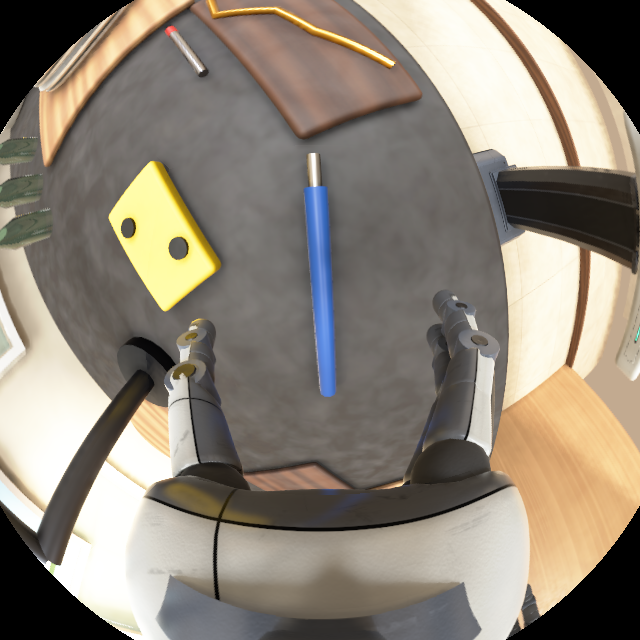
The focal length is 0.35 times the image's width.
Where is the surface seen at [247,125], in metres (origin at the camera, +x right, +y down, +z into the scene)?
(-0.065, -0.176, 0.139)

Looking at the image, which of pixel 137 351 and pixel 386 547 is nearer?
pixel 386 547

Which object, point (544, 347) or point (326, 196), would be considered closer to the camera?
point (326, 196)

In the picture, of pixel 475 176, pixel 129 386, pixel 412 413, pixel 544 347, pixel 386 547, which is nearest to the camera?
pixel 386 547

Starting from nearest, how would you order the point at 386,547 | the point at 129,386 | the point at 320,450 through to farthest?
the point at 386,547 < the point at 129,386 < the point at 320,450

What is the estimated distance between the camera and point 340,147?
0.500 ft

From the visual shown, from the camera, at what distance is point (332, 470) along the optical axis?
388 mm

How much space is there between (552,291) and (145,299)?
2328 millimetres

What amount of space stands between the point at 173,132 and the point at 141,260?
0.457ft

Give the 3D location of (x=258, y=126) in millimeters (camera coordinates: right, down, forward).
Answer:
(-55, -173, 141)

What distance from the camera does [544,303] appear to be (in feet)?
3.813

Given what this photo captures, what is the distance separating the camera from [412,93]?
0.362 feet

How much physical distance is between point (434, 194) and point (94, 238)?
41.2 centimetres

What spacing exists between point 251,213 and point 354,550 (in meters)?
0.216

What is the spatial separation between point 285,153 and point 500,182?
100.7 cm

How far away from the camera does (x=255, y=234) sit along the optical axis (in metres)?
0.189

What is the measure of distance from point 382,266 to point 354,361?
113 millimetres

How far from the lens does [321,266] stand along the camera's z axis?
7.24 inches

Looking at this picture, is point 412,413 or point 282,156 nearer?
point 282,156

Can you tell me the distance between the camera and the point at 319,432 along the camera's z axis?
319 millimetres

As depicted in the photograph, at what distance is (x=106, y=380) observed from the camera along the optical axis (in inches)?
11.60

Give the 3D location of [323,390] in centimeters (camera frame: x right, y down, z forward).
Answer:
(0.4, 8.2, 25.1)

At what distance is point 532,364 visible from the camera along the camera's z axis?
57.28 inches
